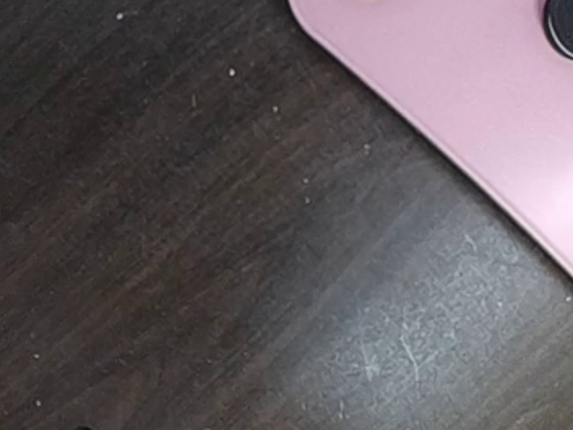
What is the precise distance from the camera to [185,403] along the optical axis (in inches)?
10.45

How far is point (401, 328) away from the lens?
0.278 m

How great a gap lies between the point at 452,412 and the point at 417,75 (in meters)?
0.187

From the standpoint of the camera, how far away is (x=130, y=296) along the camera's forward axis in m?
0.258

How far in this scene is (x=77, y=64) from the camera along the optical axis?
24.7 centimetres

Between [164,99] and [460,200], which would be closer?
[164,99]

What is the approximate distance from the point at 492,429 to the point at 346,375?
0.101 meters

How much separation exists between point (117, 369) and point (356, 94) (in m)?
0.182

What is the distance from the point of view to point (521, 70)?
275 mm

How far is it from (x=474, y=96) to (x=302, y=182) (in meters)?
0.103

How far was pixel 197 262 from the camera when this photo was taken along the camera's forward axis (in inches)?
10.30

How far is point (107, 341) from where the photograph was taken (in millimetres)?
258

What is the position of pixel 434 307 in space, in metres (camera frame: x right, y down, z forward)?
(0.078, 0.050, 0.280)

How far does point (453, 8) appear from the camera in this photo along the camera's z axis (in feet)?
0.875

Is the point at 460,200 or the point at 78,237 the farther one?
the point at 460,200

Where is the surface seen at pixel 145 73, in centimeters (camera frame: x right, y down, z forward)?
(-6.9, -6.7, 25.2)

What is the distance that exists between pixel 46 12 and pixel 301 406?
0.239 metres

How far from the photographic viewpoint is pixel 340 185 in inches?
10.57

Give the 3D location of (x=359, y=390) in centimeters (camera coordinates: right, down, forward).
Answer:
(3.8, 9.3, 27.7)

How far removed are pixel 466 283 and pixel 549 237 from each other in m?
0.057
